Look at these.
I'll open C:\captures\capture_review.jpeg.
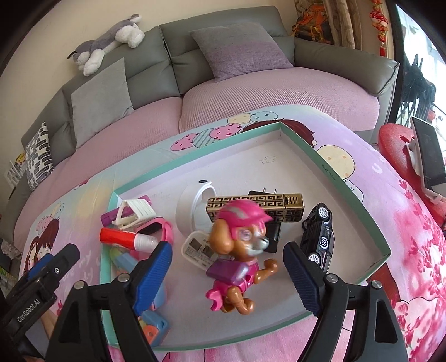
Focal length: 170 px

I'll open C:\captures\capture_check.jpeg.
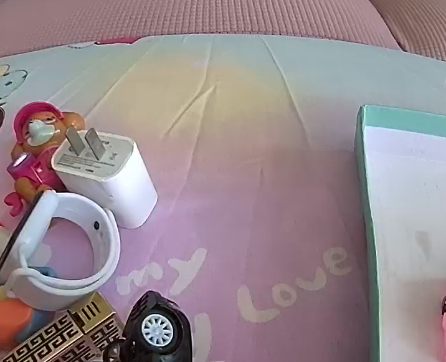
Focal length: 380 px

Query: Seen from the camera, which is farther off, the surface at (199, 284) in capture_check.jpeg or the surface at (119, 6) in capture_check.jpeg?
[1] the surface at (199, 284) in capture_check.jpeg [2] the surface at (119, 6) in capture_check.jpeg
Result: 2
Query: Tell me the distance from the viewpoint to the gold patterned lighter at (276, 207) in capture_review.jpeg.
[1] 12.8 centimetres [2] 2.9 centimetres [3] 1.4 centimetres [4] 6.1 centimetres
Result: 1
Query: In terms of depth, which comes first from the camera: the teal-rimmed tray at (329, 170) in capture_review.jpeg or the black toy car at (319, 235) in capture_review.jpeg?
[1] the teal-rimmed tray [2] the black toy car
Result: 2
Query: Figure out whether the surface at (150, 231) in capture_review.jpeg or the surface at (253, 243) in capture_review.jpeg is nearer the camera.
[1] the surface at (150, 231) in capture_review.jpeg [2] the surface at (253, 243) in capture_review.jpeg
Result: 2
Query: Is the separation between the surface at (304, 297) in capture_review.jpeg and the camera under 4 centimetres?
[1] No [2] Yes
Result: 1
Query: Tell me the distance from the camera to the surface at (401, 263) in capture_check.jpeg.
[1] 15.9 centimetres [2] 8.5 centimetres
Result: 1
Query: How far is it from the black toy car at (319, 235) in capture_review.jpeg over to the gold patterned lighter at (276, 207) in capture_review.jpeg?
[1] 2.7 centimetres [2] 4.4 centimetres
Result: 2
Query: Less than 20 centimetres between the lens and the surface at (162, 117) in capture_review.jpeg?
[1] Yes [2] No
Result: 2
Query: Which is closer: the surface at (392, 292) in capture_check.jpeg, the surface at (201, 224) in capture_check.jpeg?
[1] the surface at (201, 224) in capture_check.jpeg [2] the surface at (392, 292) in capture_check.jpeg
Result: 2
